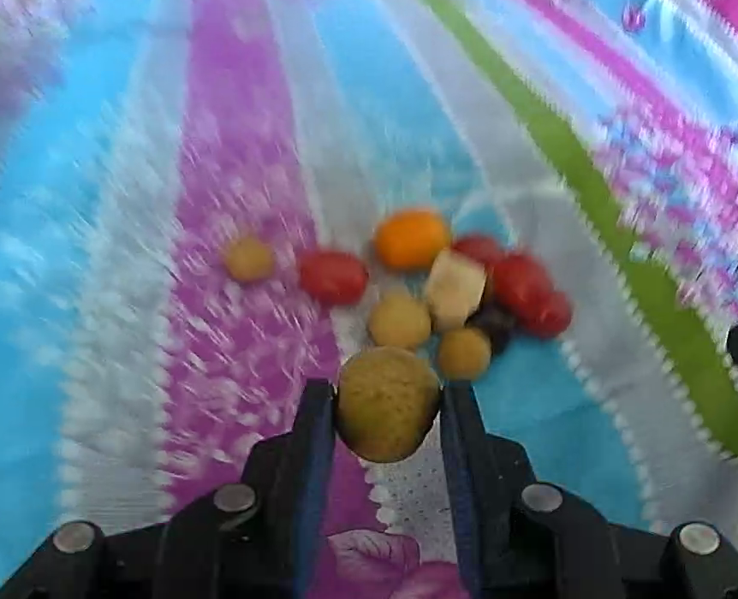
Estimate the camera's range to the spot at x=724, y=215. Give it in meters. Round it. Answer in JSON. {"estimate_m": 0.36}
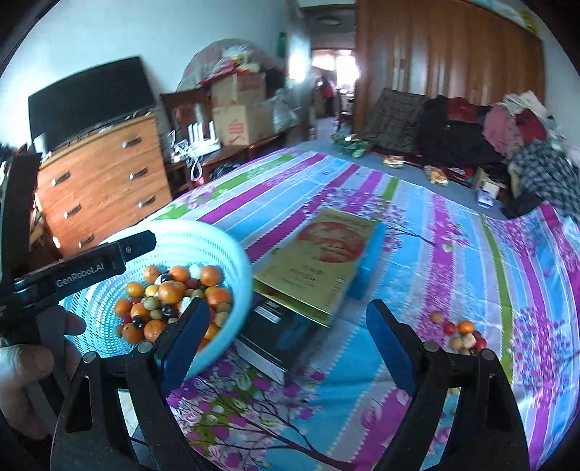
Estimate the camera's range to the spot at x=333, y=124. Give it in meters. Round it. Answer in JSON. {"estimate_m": 4.33}
